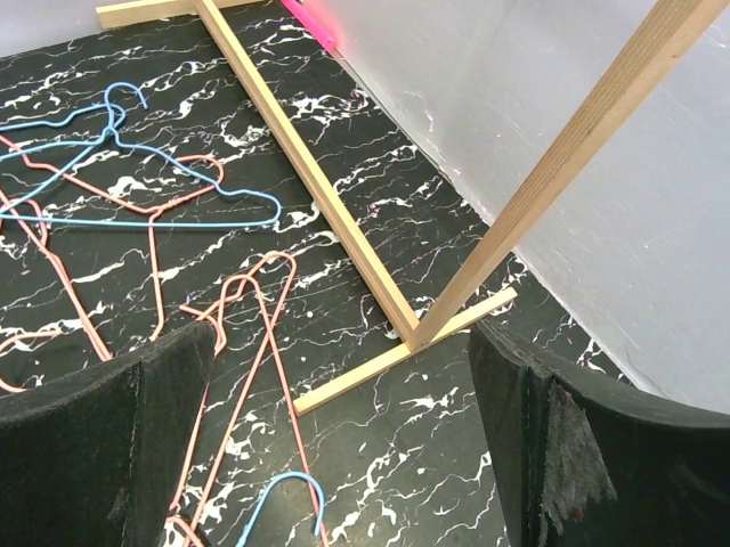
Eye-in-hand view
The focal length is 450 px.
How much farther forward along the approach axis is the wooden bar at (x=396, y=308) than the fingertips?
184 mm
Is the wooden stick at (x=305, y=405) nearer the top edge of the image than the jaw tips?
no
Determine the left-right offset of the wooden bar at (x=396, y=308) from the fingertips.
42 mm right
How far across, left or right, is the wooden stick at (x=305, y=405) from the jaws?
46 mm left
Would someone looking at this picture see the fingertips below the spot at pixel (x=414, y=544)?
no
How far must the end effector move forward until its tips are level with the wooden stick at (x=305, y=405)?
89 mm
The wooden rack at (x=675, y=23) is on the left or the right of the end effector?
right
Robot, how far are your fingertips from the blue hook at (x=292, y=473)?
298 mm
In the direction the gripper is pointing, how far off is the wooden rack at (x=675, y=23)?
73 mm
